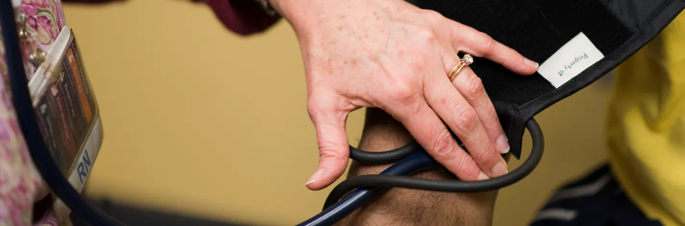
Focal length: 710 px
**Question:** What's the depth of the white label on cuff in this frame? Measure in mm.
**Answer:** 486 mm

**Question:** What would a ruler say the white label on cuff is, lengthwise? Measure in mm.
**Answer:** 41 mm

